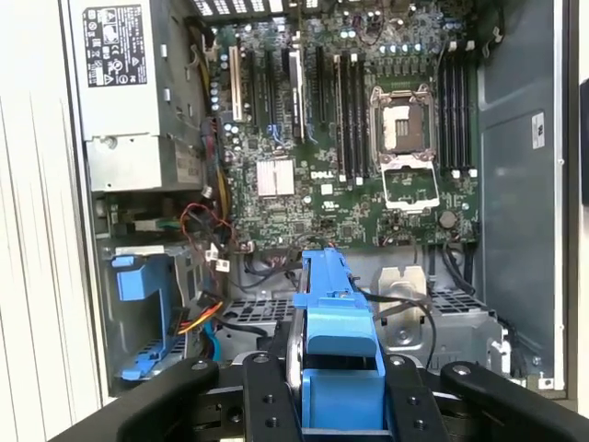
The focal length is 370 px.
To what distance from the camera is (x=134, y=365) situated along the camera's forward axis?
13.63 inches

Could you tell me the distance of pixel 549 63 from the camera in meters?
0.311

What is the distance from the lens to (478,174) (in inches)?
17.66

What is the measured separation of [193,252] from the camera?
377mm

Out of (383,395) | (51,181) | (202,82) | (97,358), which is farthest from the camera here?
(51,181)

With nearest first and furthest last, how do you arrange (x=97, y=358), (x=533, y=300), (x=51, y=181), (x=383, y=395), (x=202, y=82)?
1. (x=383, y=395)
2. (x=97, y=358)
3. (x=533, y=300)
4. (x=202, y=82)
5. (x=51, y=181)

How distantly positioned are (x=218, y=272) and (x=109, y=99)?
0.695ft

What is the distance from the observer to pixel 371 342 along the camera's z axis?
0.102 metres

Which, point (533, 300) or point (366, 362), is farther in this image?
point (533, 300)

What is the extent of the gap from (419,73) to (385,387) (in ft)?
1.391

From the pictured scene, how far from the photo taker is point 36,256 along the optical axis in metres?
0.494

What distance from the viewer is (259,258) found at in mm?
469

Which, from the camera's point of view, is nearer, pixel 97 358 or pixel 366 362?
pixel 366 362

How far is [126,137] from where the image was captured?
30.7cm

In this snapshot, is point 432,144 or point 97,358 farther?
point 432,144

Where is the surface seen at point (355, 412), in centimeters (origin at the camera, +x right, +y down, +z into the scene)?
(1.7, 5.1, 10.0)

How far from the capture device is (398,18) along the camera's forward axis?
0.430m

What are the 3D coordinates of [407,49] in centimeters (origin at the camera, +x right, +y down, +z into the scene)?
(13.6, -21.2, 43.3)

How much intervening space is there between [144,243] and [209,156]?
0.110 m

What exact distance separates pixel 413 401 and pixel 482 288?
42.4 cm

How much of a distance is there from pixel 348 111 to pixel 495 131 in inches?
6.64

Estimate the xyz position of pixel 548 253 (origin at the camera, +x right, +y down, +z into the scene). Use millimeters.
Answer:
(226, 24, 319)

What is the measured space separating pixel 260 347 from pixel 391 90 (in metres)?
0.334
